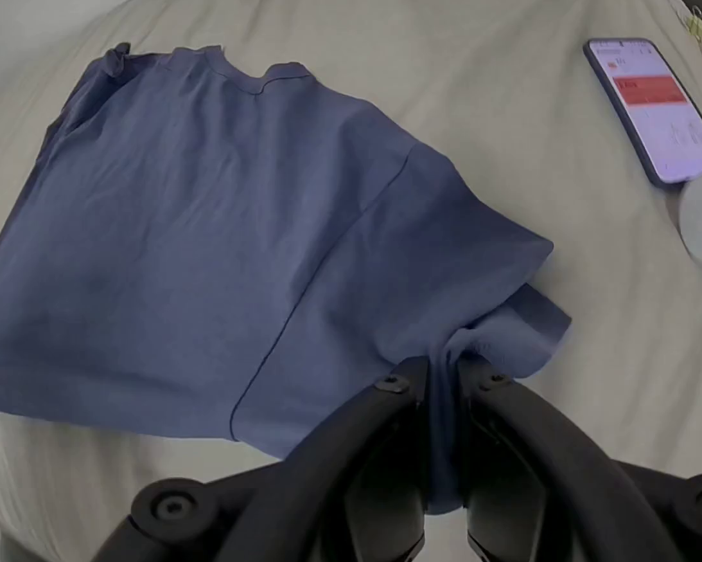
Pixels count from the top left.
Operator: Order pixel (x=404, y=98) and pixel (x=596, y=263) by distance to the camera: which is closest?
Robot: pixel (x=596, y=263)
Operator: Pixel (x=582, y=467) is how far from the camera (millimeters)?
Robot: 53
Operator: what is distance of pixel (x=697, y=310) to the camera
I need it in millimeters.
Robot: 151
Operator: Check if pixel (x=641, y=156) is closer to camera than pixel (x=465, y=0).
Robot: Yes
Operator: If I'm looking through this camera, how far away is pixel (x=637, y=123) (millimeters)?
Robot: 191
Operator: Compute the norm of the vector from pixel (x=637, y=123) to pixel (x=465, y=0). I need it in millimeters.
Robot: 228
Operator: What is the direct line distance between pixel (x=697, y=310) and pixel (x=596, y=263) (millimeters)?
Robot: 76
